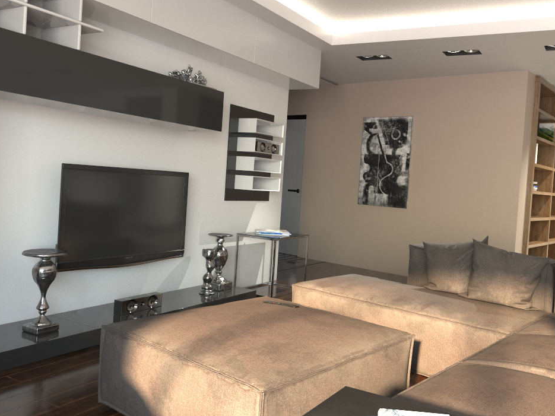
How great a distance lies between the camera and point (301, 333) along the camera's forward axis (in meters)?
2.30

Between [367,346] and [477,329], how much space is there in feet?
2.66

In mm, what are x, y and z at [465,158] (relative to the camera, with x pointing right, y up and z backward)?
(2203, 587, -5925)

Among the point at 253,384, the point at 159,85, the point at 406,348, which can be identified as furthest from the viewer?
the point at 159,85

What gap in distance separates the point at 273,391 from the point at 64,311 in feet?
7.79

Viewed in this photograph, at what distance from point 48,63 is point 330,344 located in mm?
2212

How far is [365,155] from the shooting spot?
6865 millimetres

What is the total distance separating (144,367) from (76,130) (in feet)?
6.68

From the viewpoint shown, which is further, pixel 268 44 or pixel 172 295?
pixel 268 44

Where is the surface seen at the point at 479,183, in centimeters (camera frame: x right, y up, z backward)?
(233, 29, -580)

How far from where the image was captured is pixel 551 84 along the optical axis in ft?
19.5

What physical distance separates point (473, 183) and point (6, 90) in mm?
4713

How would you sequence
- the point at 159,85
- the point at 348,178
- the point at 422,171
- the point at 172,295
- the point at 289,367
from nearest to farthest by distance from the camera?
the point at 289,367, the point at 159,85, the point at 172,295, the point at 422,171, the point at 348,178

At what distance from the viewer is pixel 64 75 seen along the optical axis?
317 cm

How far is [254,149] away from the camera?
4.95 meters

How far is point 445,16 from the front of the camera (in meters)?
4.57

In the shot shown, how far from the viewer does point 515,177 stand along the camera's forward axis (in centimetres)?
551

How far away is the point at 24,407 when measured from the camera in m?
2.52

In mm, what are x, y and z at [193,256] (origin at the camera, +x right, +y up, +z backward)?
(-725, -426, -4731)

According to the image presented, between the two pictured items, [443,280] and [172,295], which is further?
[172,295]

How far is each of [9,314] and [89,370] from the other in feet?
2.62

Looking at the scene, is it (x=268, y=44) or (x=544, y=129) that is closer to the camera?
(x=268, y=44)

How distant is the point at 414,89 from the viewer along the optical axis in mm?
6392
